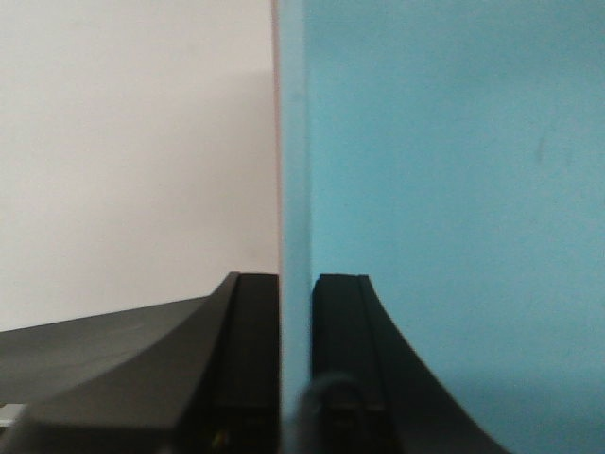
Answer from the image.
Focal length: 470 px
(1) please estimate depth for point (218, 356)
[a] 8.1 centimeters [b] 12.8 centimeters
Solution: [a] 8.1 centimeters
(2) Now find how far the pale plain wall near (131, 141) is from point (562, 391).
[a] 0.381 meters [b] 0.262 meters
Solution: [b] 0.262 meters
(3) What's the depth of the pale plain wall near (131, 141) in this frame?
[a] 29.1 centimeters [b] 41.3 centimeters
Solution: [a] 29.1 centimeters
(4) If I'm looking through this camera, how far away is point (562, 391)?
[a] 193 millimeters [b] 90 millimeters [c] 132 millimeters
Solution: [a] 193 millimeters
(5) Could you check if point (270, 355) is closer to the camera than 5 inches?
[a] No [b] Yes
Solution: [b] Yes
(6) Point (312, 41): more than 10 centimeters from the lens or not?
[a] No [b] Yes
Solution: [b] Yes
